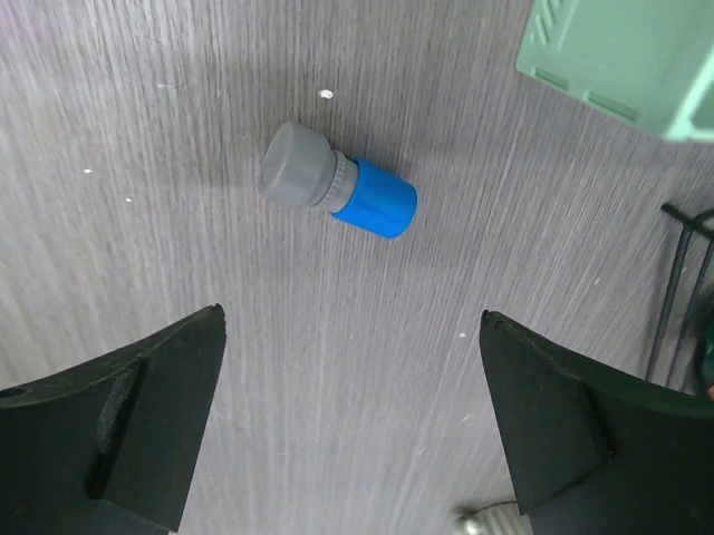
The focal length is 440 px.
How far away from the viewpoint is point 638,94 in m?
0.124

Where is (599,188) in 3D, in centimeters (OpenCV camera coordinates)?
(12.9, -4.2, 23.2)

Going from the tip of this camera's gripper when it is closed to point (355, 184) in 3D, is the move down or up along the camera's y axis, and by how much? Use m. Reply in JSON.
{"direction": "up", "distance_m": 0.051}

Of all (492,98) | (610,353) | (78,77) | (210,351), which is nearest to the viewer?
(210,351)

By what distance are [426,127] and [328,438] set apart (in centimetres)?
23.3

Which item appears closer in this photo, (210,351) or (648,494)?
(648,494)

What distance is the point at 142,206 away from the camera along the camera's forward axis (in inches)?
7.52

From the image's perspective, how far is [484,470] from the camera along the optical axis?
0.396 m

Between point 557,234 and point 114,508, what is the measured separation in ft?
0.773

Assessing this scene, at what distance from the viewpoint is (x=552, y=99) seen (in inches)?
7.75

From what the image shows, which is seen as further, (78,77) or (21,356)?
(21,356)

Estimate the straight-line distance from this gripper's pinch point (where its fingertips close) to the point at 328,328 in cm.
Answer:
10.8

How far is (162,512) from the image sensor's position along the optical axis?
0.336ft

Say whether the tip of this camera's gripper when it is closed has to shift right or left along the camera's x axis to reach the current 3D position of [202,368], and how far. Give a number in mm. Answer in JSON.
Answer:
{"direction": "left", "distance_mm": 43}

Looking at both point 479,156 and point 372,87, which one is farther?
point 479,156

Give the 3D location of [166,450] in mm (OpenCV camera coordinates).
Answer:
(-46, 44, 104)

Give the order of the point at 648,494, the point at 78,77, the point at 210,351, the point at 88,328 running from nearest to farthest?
the point at 648,494 < the point at 210,351 < the point at 78,77 < the point at 88,328

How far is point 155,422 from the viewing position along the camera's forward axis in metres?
0.098

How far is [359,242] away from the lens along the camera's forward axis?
0.224 meters

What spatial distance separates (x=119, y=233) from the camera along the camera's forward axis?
0.644 ft

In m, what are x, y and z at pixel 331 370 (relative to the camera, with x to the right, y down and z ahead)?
(-0.017, 0.066, 0.277)

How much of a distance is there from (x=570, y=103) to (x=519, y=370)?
0.146 m

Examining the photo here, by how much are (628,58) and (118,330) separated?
0.248 metres

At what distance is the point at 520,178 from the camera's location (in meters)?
0.219

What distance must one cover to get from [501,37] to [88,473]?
0.195 meters

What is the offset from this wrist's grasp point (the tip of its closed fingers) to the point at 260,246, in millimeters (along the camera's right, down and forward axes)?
(-45, -28, 65)

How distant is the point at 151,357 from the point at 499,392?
0.308 feet
